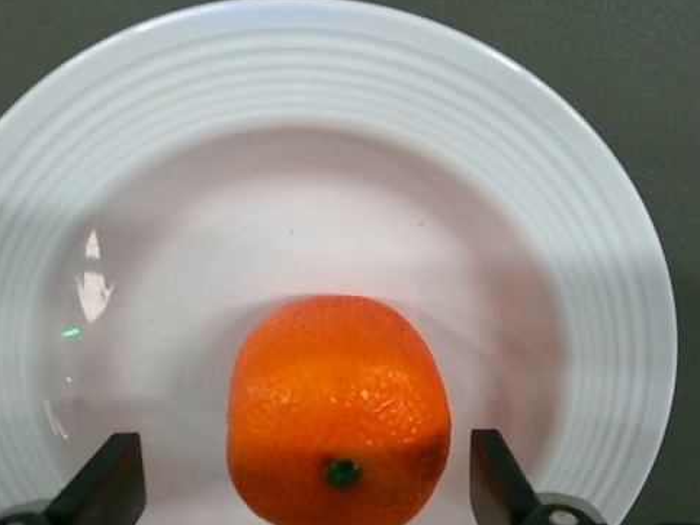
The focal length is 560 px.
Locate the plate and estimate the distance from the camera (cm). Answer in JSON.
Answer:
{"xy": [296, 63], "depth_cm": 14.2}

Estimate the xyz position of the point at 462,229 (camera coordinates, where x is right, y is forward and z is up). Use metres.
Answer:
(0.033, 0.167, 0.010)

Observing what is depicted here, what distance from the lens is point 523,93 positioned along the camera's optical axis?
0.143 m

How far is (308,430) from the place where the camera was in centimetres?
13.5

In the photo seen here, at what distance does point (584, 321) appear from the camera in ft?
0.536

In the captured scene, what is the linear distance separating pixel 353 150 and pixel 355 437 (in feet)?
0.252

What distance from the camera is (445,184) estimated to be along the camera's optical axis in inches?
6.26

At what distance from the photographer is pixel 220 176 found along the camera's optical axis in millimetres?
163

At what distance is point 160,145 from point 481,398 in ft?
0.416

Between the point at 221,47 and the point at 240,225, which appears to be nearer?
the point at 221,47

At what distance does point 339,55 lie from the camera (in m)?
0.141

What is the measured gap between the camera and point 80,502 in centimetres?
11.6

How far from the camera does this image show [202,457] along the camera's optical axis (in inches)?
7.64

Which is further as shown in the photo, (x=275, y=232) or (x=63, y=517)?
(x=275, y=232)

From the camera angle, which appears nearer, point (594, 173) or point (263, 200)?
point (594, 173)

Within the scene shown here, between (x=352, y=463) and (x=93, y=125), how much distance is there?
4.27 inches

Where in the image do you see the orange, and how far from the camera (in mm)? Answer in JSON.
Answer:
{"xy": [339, 435], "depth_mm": 135}

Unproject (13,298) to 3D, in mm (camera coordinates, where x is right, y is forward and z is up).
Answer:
(-97, 160, -10)

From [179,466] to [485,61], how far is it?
0.526 feet
